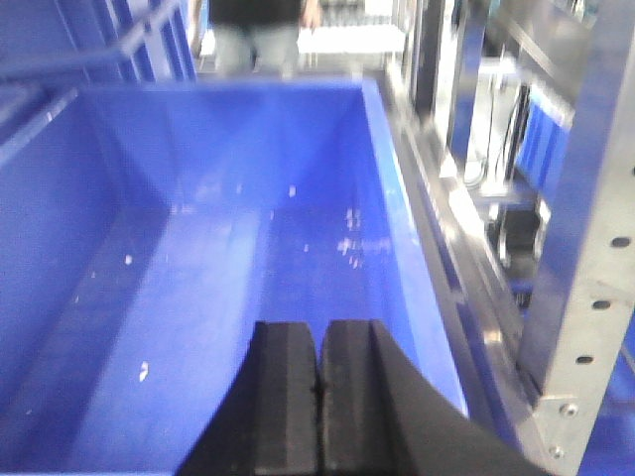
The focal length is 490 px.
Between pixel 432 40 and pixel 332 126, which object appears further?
pixel 432 40

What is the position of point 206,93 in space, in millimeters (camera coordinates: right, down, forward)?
(-129, -151, 577)

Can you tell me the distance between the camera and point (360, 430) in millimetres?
86

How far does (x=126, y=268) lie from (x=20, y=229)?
0.135 m

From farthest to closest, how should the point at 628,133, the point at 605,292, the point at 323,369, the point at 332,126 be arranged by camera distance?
the point at 332,126 → the point at 605,292 → the point at 628,133 → the point at 323,369

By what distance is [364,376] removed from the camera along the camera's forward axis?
97mm

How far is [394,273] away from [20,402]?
0.341m

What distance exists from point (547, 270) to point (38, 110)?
21.80 inches

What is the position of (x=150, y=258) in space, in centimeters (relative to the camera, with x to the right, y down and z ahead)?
(-19.5, 4.2, 57.6)

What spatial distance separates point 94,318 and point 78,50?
316mm

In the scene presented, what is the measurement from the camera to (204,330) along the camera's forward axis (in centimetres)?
48.4

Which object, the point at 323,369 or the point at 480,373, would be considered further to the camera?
the point at 480,373

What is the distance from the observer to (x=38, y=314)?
18.28 inches

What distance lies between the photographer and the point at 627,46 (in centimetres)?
26.3

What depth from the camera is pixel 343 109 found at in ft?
1.922

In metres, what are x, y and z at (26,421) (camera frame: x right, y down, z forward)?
(-0.239, 0.164, 0.406)

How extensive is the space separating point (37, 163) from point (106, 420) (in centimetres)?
25.1

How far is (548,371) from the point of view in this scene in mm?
374

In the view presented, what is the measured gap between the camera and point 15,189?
1.442ft

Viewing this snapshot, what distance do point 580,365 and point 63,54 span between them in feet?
1.979

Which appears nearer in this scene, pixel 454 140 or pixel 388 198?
pixel 388 198

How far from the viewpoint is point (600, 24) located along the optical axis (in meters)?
0.283

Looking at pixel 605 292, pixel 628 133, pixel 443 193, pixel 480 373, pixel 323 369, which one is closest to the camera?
pixel 323 369
